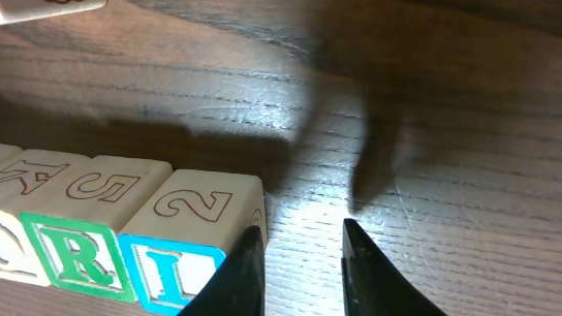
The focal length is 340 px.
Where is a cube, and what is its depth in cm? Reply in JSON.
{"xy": [72, 218], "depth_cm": 8.6}
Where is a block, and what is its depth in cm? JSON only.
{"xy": [181, 233], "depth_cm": 8.2}
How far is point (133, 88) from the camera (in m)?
0.10
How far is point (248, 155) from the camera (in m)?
0.10
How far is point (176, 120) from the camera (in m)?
0.10
